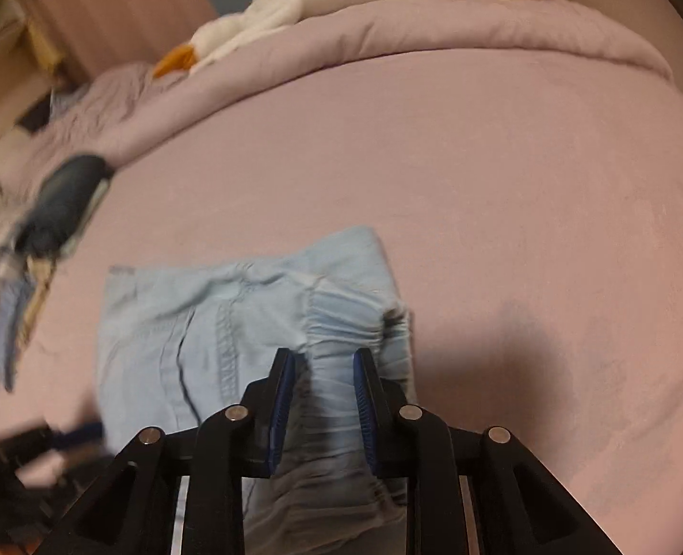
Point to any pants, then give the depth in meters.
(176, 338), 0.134 m

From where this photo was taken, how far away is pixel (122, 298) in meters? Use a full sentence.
From where the picture was taken, pixel (122, 298) is about 0.165 m away.

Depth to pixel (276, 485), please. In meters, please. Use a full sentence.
Pixel (276, 485) appears at a camera distance of 0.092 m.

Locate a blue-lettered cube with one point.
This photo doesn't show any blue-lettered cube.

